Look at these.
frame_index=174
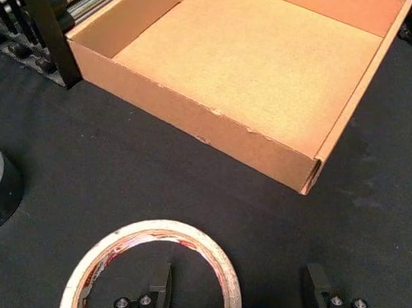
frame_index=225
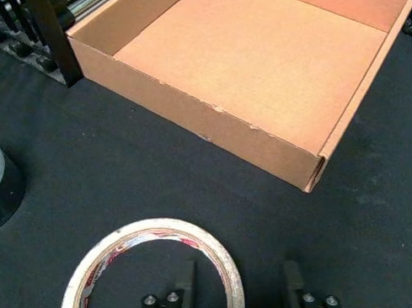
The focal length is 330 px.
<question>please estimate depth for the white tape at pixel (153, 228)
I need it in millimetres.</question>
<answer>Measured from the camera, the white tape at pixel (153, 228) is 192 mm away.</answer>
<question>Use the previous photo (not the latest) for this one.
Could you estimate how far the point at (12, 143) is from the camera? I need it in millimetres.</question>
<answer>Measured from the camera, the point at (12, 143) is 240 mm away.</answer>
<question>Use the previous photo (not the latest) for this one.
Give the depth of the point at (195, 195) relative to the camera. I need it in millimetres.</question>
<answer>The point at (195, 195) is at a depth of 213 mm.</answer>
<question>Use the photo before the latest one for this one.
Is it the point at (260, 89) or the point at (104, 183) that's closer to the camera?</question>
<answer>The point at (260, 89) and the point at (104, 183) differ in depth, and the closer of them is the point at (104, 183).</answer>
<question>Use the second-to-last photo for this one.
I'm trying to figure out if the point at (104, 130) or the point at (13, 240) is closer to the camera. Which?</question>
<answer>Of the point at (104, 130) and the point at (13, 240), the camera is closer to the point at (13, 240).</answer>
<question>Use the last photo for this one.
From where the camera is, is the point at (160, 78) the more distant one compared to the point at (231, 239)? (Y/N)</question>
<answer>Y</answer>
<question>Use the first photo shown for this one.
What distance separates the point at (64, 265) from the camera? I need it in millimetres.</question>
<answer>Looking through the camera, the point at (64, 265) is about 189 mm away.</answer>
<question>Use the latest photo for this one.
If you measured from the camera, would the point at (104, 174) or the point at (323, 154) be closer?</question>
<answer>In the comparison between the point at (104, 174) and the point at (323, 154), the closer to the camera is the point at (323, 154).</answer>
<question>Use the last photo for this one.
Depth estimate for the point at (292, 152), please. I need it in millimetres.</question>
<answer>The distance between the lens and the point at (292, 152) is 187 mm.</answer>
